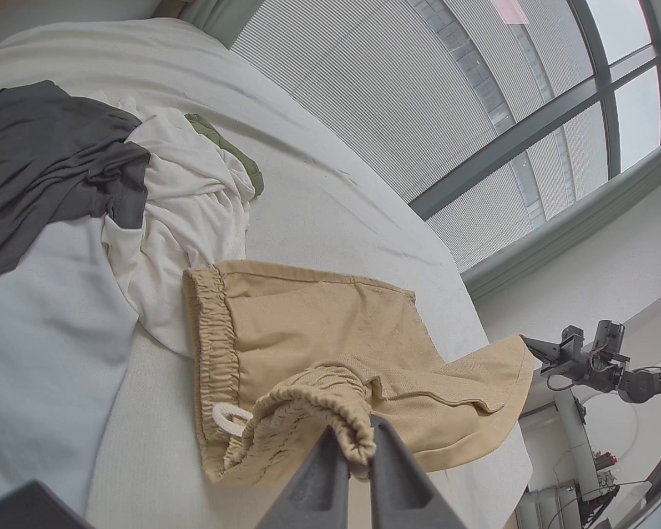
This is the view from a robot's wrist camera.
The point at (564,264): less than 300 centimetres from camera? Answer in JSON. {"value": true}
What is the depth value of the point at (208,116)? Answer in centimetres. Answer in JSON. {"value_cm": 36.1}
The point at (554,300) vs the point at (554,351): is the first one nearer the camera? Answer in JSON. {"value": false}
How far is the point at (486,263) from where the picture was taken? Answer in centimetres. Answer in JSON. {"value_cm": 160.0}
